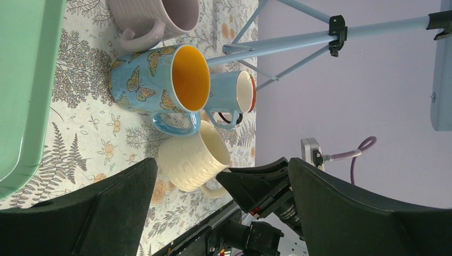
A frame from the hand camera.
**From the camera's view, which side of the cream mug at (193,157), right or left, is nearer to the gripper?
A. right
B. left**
A

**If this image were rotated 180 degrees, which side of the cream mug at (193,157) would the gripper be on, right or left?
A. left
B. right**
A

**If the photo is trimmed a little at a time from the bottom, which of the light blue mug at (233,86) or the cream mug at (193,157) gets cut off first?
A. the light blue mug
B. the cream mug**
B

